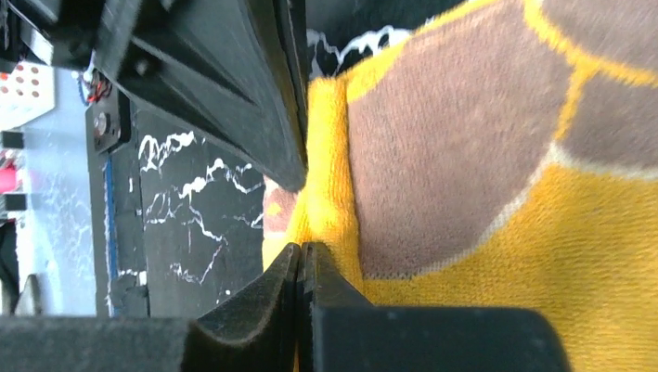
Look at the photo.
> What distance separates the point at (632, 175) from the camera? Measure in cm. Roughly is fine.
Approximately 10 cm.
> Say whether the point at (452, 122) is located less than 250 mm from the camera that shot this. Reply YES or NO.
YES
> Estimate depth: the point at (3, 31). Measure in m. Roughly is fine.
Close to 0.29 m.
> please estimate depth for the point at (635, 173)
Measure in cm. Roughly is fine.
It's roughly 10 cm from the lens.
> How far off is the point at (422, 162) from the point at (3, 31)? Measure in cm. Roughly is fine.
That's roughly 32 cm.
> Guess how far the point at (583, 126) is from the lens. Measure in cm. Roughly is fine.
Approximately 10 cm.
